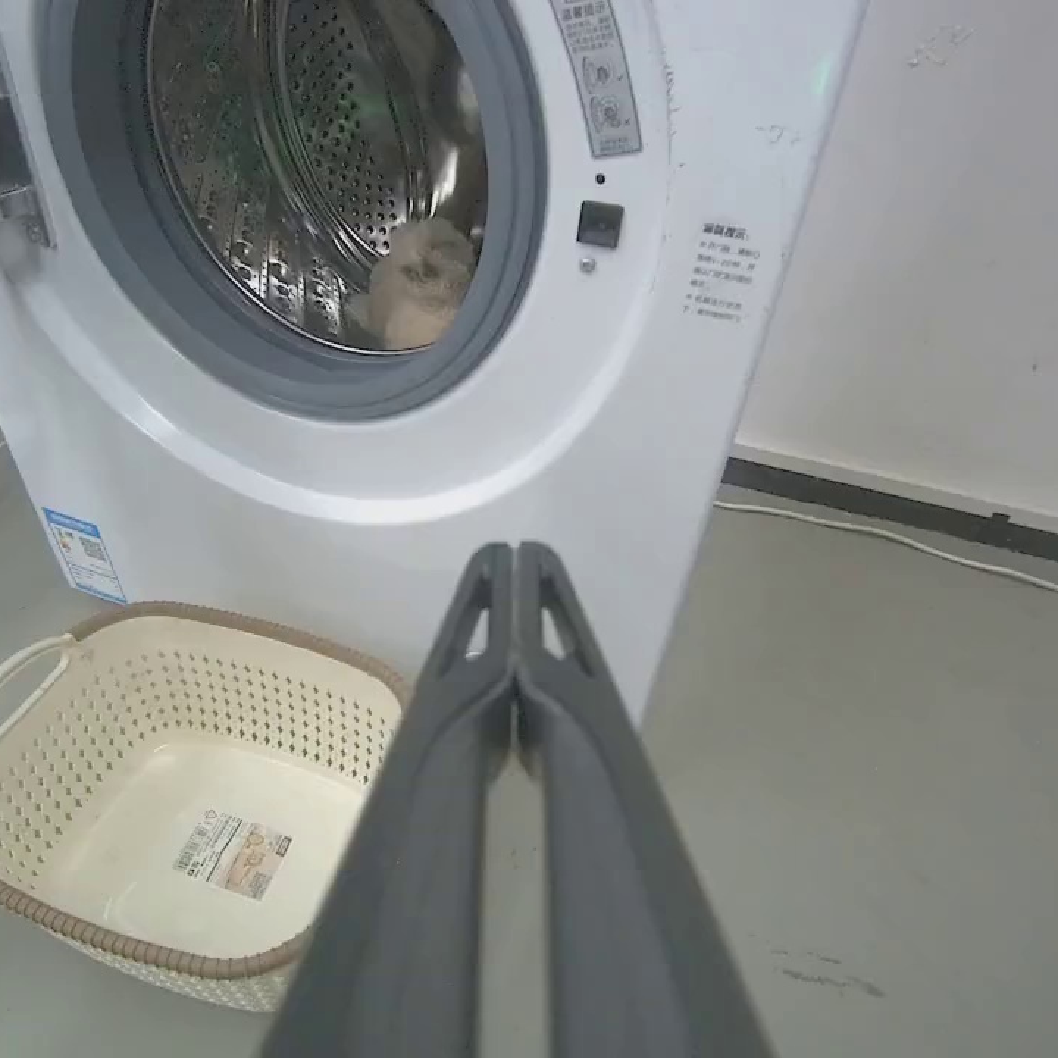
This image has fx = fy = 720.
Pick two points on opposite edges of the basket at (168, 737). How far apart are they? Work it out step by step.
Physical size ≈ 25.4 cm
Opposite edges: (81, 949), (221, 611)
Apparent size = √((221 - 81)² + (949 - 611)²) = 366 px
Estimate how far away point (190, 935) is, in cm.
53.0
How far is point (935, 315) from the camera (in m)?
0.821
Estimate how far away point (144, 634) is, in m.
0.596
